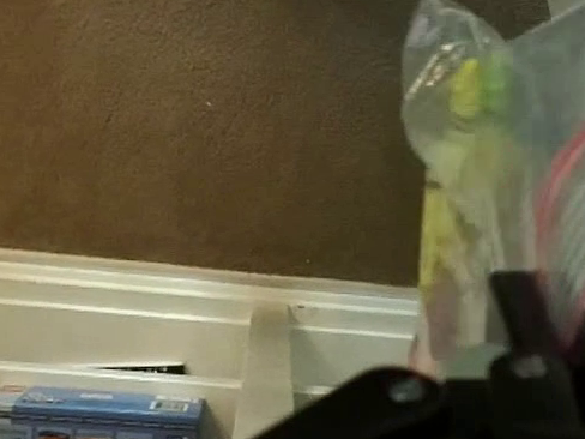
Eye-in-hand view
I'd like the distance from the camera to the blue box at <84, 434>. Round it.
approximately 79 cm
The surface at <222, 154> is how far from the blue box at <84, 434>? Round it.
approximately 56 cm
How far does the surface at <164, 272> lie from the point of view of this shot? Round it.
approximately 123 cm
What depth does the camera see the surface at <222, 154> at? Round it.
approximately 127 cm
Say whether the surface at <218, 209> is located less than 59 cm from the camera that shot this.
no
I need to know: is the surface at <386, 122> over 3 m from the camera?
no
